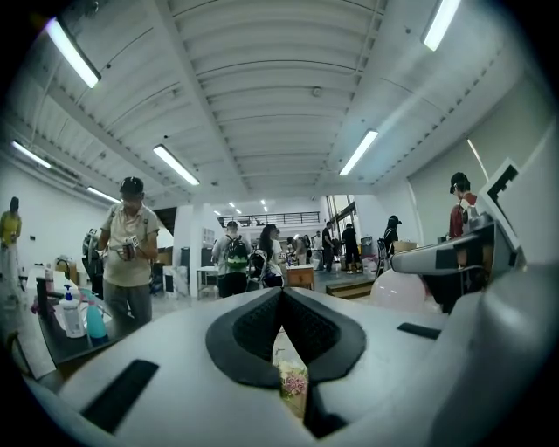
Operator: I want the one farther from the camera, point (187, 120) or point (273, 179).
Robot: point (273, 179)
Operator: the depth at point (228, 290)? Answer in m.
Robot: ~1.78 metres
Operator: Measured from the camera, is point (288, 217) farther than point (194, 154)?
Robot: yes
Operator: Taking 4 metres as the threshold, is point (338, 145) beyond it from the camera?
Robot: no
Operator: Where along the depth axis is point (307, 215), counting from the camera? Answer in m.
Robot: ~5.81 metres
